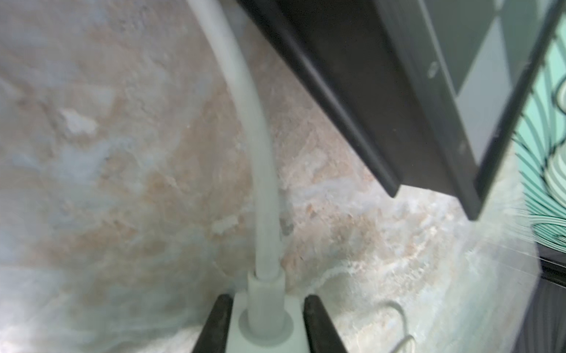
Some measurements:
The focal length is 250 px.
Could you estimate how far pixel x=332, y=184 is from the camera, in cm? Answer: 12.6 cm
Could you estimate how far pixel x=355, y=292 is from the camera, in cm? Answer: 15.6 cm
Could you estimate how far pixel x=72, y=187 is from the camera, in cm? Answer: 6.5 cm
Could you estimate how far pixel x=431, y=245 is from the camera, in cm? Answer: 21.2 cm
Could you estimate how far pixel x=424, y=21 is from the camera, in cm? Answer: 7.4 cm
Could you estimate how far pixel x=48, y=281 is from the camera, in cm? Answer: 6.6 cm
